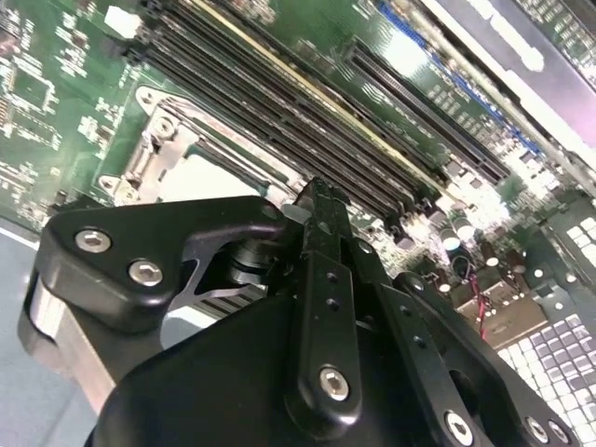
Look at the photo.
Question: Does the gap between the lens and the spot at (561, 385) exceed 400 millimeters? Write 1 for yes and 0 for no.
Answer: 0

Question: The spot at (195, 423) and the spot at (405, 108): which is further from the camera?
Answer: The spot at (405, 108).

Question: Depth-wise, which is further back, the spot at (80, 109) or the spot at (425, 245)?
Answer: The spot at (425, 245).

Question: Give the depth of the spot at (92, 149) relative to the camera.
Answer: 180 millimeters.

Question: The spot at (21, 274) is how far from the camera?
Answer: 200 millimeters.

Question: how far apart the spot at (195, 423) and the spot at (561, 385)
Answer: 175 millimeters.

